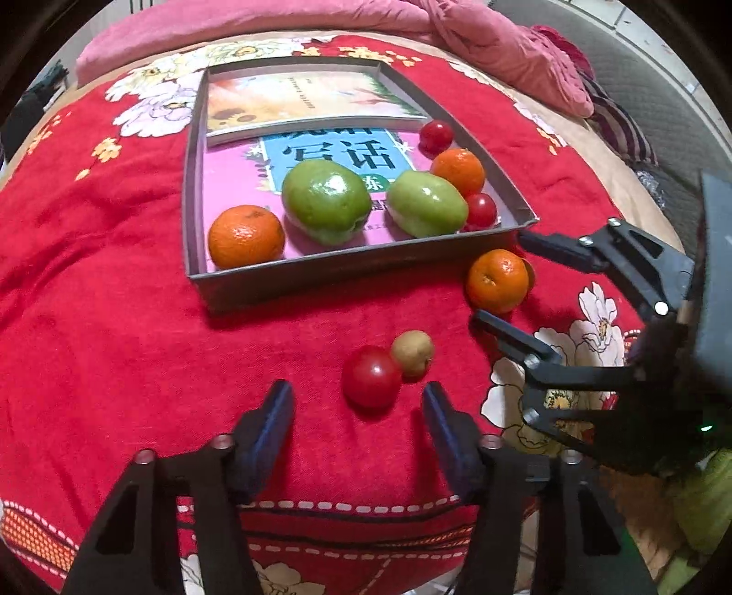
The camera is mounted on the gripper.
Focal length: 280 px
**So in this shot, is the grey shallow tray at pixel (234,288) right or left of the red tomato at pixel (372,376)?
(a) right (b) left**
b

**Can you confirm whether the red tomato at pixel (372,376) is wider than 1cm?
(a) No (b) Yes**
b

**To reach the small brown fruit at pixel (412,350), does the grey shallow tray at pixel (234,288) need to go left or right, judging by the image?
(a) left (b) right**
b

